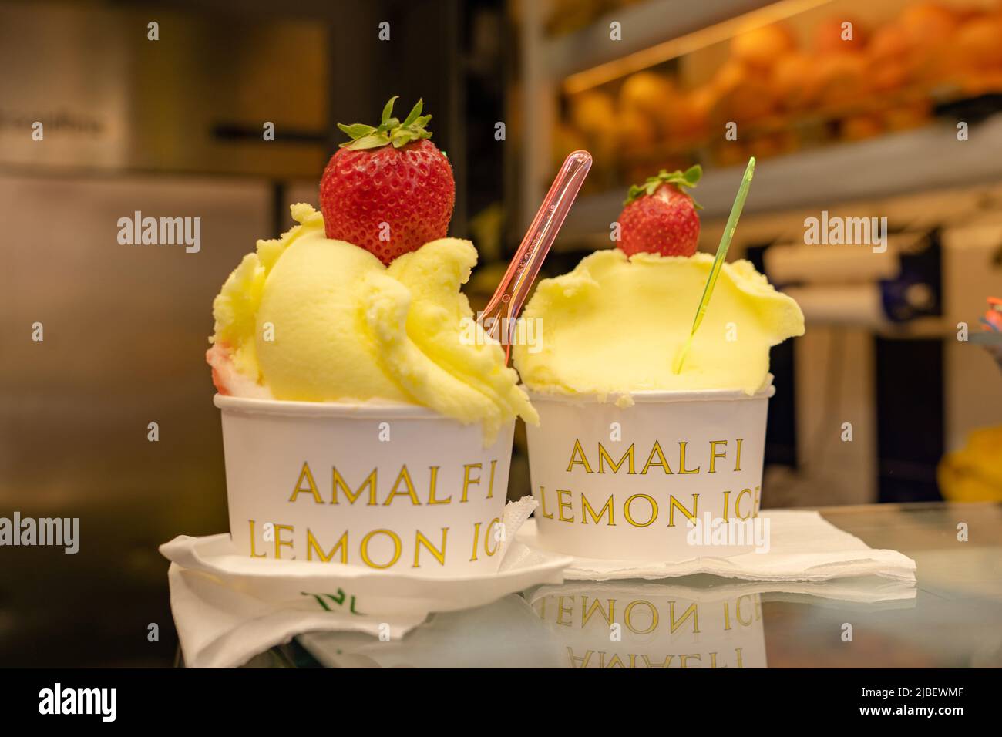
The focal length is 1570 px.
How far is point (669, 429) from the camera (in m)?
0.50
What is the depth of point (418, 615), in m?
0.42
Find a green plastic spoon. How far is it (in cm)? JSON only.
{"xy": [717, 260], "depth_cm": 51.4}
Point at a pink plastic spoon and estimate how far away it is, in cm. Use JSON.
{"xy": [534, 250], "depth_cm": 48.6}
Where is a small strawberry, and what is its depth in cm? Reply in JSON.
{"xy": [388, 186], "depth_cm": 44.9}
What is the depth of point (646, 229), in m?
0.54
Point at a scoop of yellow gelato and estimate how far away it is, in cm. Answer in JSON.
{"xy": [361, 330], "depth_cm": 43.9}
